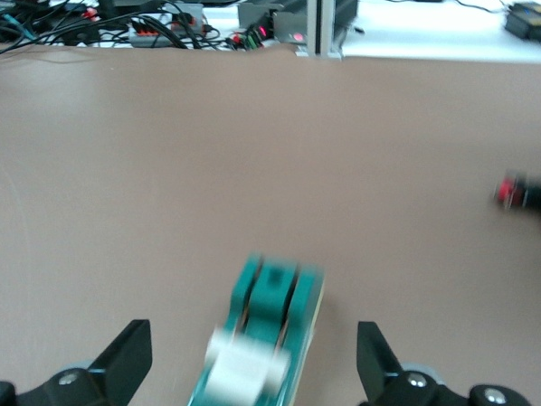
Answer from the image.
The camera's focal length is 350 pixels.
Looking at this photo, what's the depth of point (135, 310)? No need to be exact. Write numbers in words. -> Twenty-four centimetres.
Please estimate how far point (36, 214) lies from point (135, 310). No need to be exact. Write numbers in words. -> Sixteen centimetres.
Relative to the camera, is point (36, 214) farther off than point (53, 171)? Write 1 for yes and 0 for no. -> 0
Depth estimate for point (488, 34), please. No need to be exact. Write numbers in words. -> Seventy-four centimetres.
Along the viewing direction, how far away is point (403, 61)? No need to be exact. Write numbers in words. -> Fifty-eight centimetres.
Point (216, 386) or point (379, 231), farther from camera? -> Point (379, 231).
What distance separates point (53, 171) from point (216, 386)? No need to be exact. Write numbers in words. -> Thirty-three centimetres.
